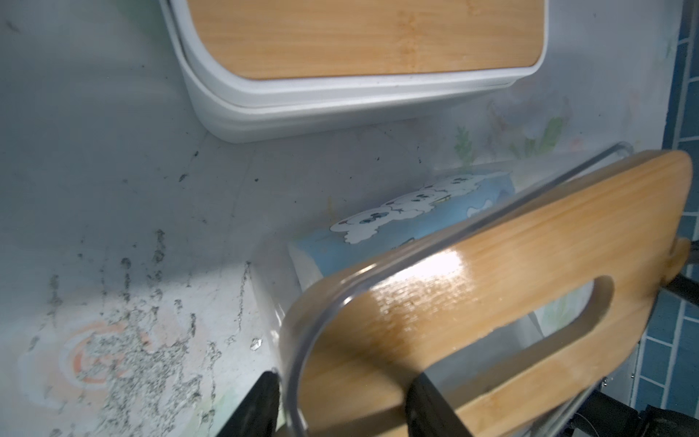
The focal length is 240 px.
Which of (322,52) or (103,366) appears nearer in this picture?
(322,52)

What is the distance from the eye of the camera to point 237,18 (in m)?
0.069

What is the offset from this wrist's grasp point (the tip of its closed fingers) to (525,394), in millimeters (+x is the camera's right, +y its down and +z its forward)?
(78, 13, 9)

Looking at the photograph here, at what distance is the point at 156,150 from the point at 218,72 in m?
0.077

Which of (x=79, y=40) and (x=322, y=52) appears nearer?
(x=322, y=52)

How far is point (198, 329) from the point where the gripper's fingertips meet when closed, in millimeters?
94

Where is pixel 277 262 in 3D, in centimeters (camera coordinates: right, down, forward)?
(-4.1, 1.7, 15.5)

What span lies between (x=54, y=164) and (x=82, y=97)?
0.097ft

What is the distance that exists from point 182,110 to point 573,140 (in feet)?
1.333

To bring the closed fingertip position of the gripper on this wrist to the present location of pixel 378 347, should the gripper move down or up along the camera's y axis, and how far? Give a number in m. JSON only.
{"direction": "up", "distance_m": 0.020}

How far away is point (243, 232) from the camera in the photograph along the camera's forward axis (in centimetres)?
14.4

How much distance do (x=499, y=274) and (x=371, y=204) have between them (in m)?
0.109

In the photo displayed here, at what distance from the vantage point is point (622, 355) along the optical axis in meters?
0.127

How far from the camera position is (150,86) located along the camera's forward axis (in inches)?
4.57

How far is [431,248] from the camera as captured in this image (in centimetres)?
7.3

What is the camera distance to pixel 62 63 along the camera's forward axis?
0.103 m

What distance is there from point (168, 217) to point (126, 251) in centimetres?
2.4

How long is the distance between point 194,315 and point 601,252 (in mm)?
193

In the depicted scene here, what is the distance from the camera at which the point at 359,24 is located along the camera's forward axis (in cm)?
8.5

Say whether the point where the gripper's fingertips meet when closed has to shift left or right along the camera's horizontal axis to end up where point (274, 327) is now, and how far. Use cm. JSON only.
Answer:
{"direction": "left", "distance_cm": 4.4}

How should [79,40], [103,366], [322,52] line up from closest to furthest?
[322,52], [79,40], [103,366]

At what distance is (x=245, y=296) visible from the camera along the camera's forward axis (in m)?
0.150

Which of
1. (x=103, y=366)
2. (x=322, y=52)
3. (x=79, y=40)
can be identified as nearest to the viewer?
(x=322, y=52)

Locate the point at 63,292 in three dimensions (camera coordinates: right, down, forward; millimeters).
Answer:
(-129, 25, 113)

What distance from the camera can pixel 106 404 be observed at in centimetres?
12.7

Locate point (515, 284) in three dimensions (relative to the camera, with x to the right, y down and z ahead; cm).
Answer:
(6.0, 1.6, 8.4)

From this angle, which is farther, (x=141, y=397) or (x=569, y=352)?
(x=141, y=397)
